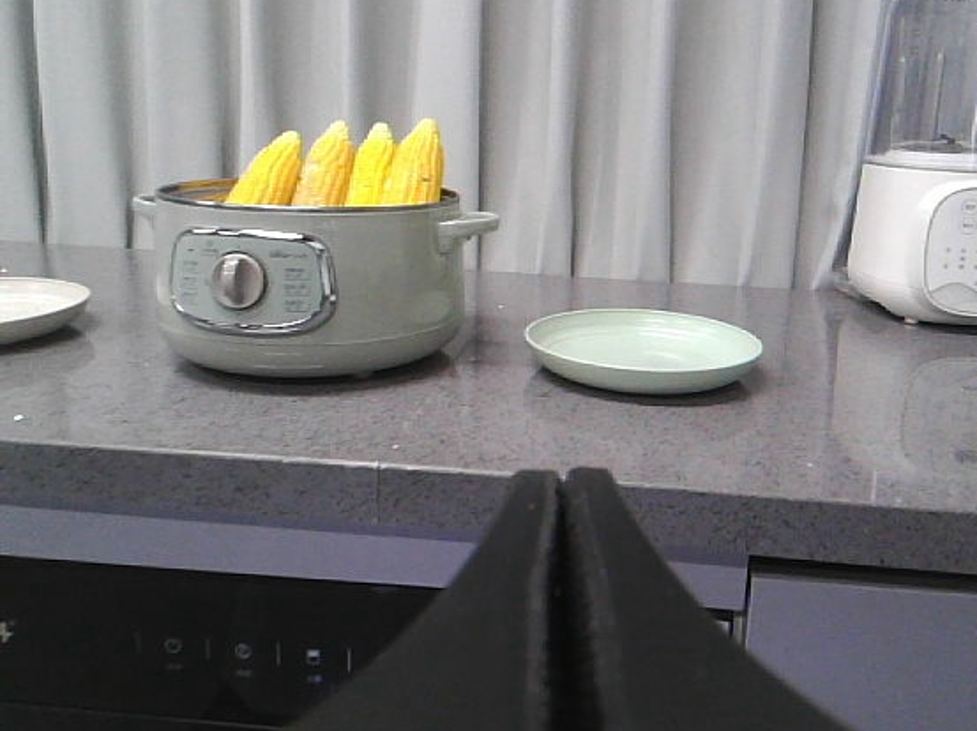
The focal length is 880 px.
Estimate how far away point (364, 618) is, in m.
0.562
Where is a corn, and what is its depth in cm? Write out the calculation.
Position in the image: (345, 166)
Endpoints: (305, 159), (350, 171)
Size in pixels = √((350 − 305)² + (171 − 159)²) = 47 px
Physical size ≈ 4.1 cm
Distance = focal length × physical size ÷ size in pixels = 880 × 4.1 ÷ 47 = 76.8 cm
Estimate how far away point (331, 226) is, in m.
0.613
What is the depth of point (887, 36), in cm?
100.0
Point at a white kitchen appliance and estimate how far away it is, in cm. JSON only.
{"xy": [969, 158], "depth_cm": 90.2}
